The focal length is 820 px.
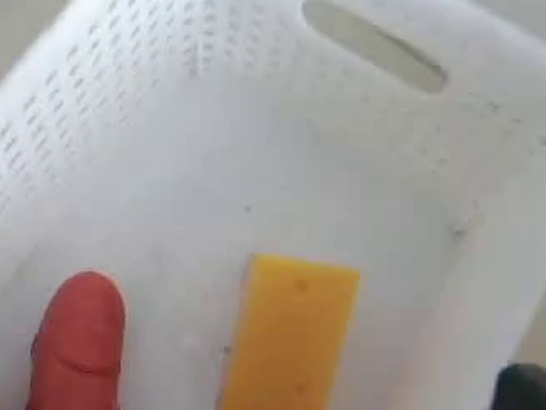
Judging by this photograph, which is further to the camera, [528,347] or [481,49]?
[528,347]

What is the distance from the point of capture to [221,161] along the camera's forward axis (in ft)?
1.00

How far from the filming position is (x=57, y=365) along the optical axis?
0.811ft

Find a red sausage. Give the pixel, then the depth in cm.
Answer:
[77,385], 24.4 cm

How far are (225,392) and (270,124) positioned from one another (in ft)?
0.34

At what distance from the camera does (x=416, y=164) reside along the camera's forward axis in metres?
0.30

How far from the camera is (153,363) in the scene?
0.28 meters

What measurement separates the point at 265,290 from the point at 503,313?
6.9cm

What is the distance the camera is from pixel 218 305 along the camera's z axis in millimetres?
285

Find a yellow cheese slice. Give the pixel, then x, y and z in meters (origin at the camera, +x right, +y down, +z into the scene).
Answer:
(285,360), at (0.004, 0.047, 0.252)

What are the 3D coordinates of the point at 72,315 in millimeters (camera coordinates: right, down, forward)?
(-62, 34, 254)

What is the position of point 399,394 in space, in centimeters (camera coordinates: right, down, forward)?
(4.2, 6.2, 27.7)

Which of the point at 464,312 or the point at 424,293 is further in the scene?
the point at 424,293

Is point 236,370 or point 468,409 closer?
point 468,409

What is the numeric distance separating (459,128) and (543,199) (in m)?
0.04

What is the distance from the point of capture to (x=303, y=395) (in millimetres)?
255

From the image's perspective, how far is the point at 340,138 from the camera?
0.31 m

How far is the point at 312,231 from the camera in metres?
0.30

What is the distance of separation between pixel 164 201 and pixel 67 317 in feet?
0.20
